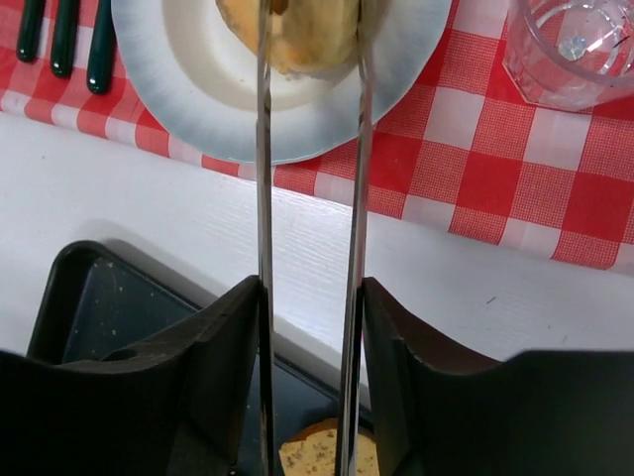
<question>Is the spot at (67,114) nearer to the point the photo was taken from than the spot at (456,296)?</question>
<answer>no</answer>
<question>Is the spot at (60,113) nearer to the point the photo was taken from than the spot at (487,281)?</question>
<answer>no</answer>
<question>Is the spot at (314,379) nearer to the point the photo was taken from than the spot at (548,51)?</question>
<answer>no</answer>
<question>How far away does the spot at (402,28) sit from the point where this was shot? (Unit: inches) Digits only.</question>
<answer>7.9</answer>
